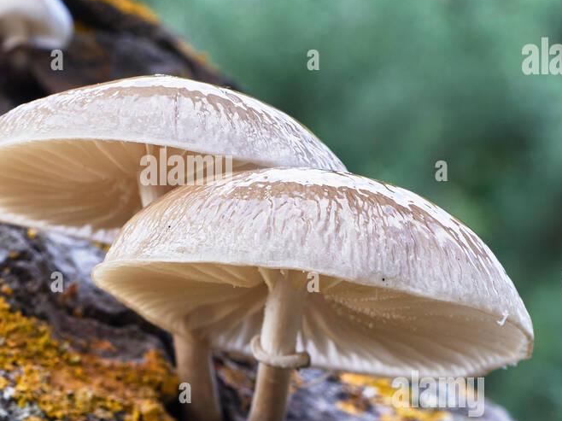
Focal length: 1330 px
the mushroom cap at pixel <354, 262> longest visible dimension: 52 millimeters
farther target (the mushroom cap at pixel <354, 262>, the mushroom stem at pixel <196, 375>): The mushroom stem
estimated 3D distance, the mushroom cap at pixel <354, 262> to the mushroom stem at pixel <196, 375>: 53 millimeters
